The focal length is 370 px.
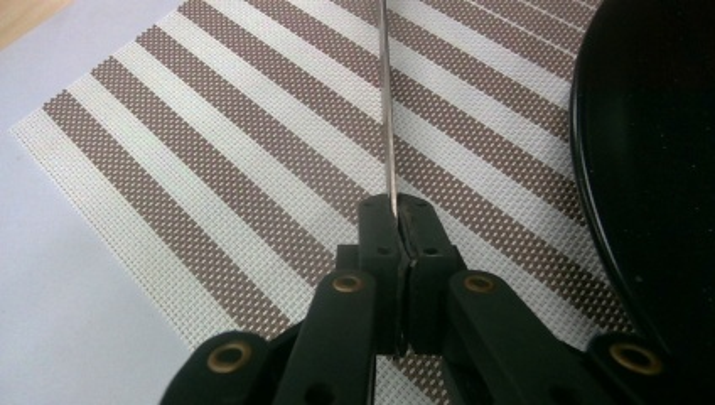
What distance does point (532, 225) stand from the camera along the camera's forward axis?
4.42 inches

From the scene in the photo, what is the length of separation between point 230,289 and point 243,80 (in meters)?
0.081

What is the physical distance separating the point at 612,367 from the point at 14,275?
16.5cm

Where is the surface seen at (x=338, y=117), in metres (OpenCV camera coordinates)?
(-0.007, -0.031, 0.133)

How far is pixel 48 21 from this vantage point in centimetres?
16.6

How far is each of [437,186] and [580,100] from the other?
0.046 meters

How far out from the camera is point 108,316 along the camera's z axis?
0.112 meters

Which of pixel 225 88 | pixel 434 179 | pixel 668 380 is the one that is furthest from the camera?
pixel 225 88

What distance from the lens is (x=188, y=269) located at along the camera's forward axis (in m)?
0.116

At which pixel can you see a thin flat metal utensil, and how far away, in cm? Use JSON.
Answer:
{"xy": [387, 102], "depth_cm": 13.0}

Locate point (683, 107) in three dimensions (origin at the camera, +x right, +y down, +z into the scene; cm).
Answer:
(10.1, -3.0, 11.2)

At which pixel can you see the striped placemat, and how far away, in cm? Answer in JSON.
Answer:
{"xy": [209, 169], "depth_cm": 12.9}

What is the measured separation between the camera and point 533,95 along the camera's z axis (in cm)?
13.0

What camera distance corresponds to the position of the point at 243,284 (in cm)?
11.3

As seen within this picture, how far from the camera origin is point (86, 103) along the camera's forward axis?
14.5 centimetres

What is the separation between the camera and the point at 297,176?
0.125 metres

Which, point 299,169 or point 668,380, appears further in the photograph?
point 299,169

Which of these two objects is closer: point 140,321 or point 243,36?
point 140,321

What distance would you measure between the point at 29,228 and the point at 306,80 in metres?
0.111
